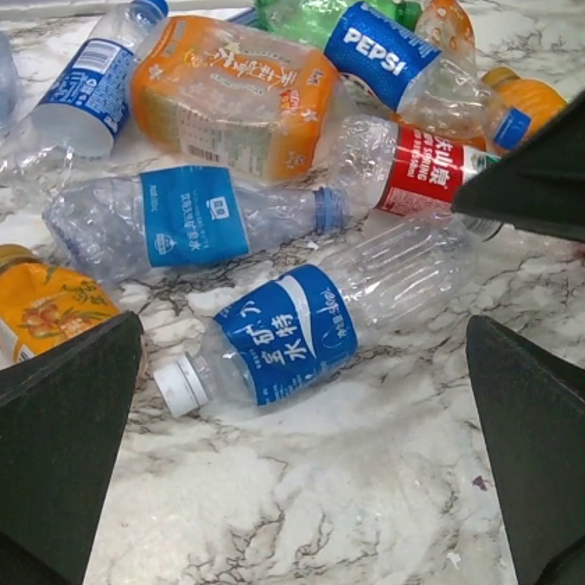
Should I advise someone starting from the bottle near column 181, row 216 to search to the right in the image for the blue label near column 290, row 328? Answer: yes
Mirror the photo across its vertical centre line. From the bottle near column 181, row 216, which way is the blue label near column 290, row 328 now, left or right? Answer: left
